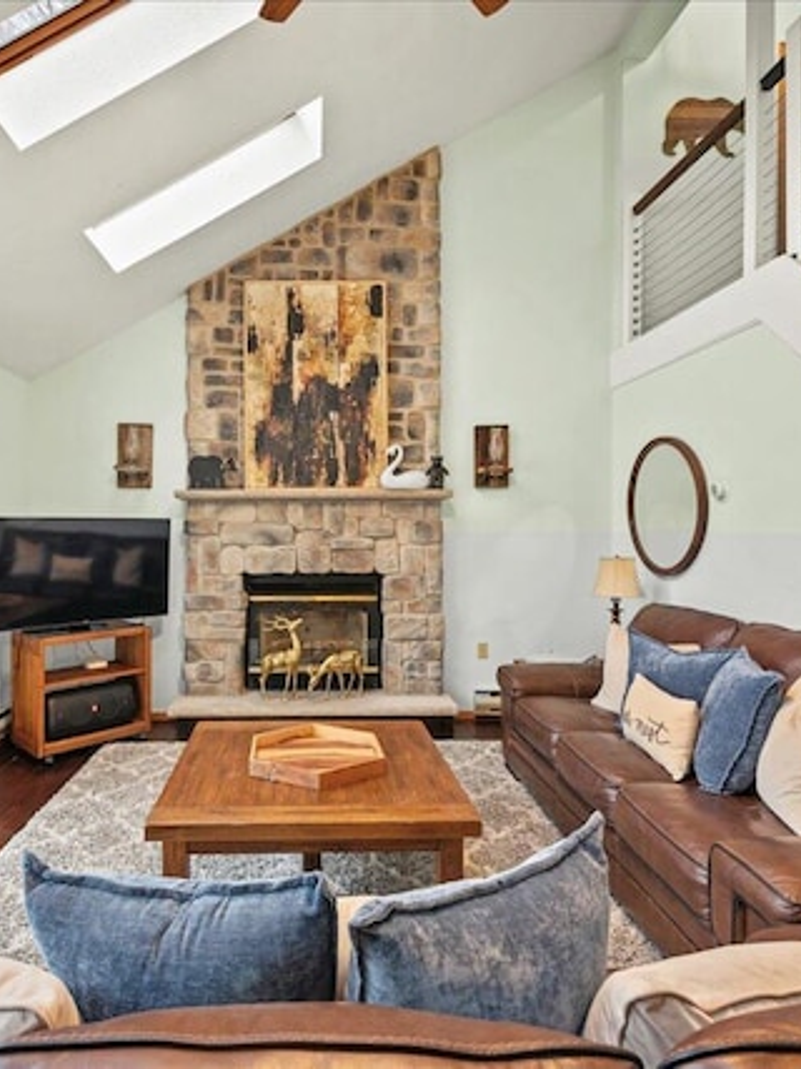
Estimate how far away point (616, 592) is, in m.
4.105
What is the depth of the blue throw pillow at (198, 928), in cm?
93.2
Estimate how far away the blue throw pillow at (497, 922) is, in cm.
91.6
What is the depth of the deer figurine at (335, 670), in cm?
485.9
